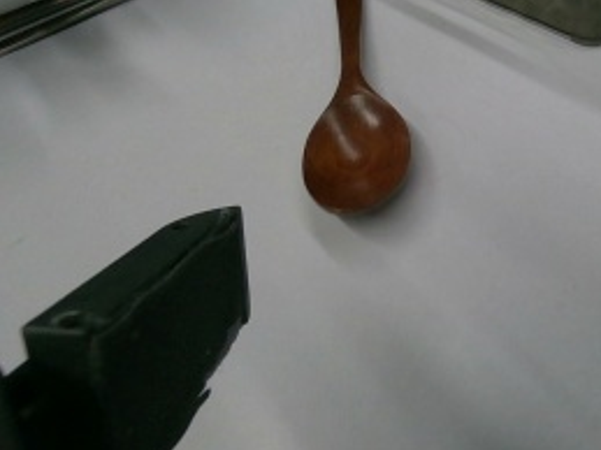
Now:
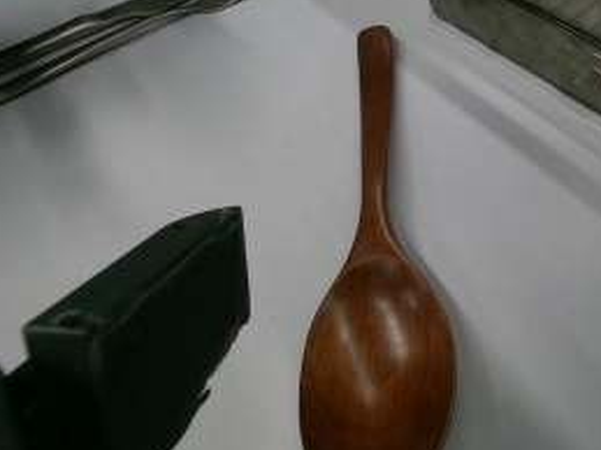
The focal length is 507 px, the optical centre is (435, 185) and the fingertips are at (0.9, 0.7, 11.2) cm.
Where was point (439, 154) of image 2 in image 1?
[399, 45]
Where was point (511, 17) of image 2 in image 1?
out of view
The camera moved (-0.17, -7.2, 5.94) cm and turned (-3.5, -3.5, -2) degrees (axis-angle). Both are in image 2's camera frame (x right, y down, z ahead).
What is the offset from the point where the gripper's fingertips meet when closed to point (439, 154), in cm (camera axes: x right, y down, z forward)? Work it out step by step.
Match in image 1: (399, 45)
Lens distortion: small
Corrected for the turn = (399, 45) rotated by (3.5, 3.5, 2) degrees = (435, 11)
Shift in y = 11 − 154 = -143 px
Pixels from centre = 11 − 185 = -174 px
Depth = (focal length × move down − pixels from centre × move ahead) ÷ shift = (507 × (-7.2) − (-174) × 5.94) ÷ (-143) = (-3650.4 − (-1033.56)) ÷ (-143) = -2616.84 ÷ (-143) = 18.3 cm
Right of the camera = (x − centre x) × depth ÷ focal length = (439 − 435) × 18.3 ÷ 507 = 0.1 cm
Down from the camera = (y − centre y) × depth ÷ focal length = (154 − 185) × 18.3 ÷ 507 = -1.1 cm
Offset = (right, down, depth) − fingertips = (0.1, -1.1, 18.3) − (0.9, 0.7, 11.2) = (-0.8, -1.8, 7.1) cm
Between the fingers? no
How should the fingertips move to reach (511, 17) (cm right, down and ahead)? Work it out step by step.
Match in image 1: out of view, so can't triangulate
Depth by eye ≈ 18.5 cm
Right of the camera = (x − centre x) × depth ÷ focal length = (511 − 435) × 18.5 ÷ 507 = 2.8 cm
Down from the camera = (y − centre y) × depth ÷ focal length = (17 − 185) × 18.5 ÷ 507 = -6.1 cm
Offset = (right, down, depth) − fingertips = (2.8, -6.1, 18.5) − (0.9, 0.7, 11.2) = (1.9, -6.8, 7.3) cm
Between the fingers? no
